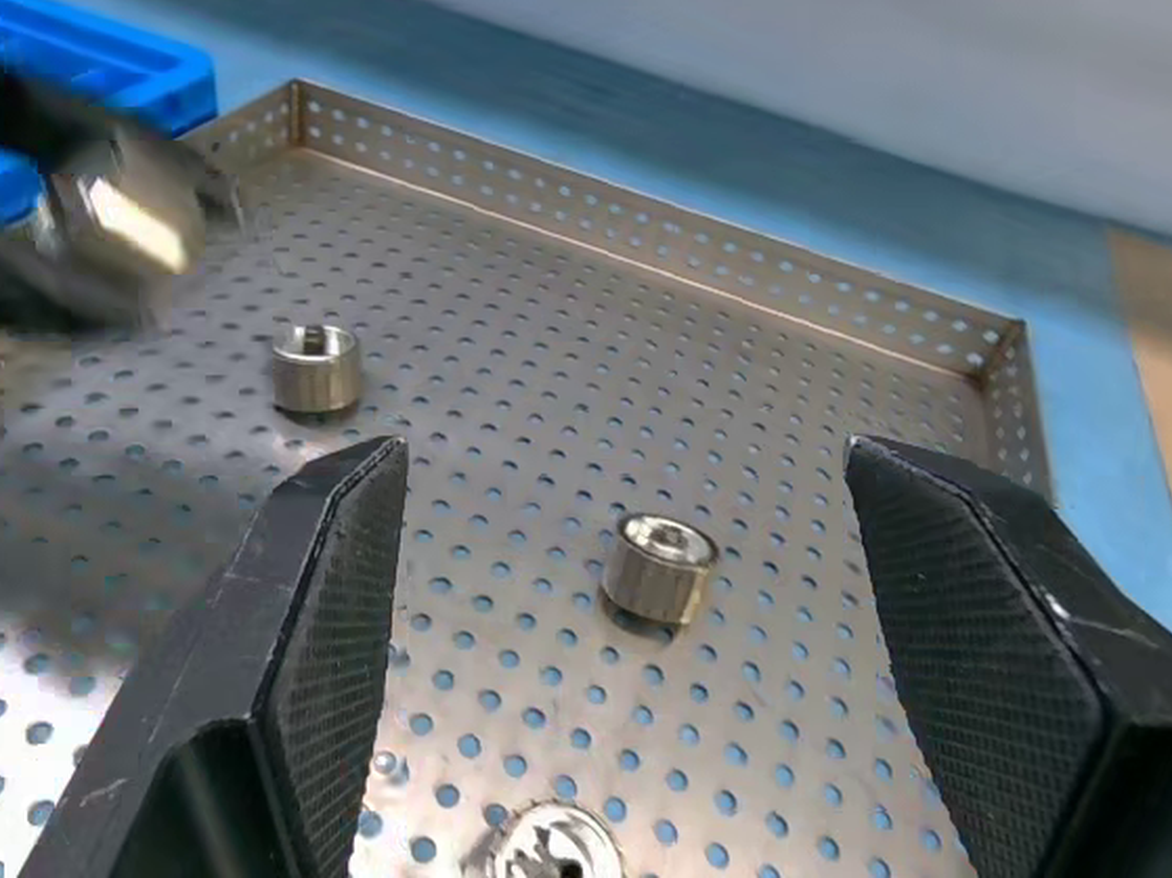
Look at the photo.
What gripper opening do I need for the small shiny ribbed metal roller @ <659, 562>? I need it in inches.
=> about 1.2 inches
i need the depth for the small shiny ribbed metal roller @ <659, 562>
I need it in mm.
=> about 263 millimeters
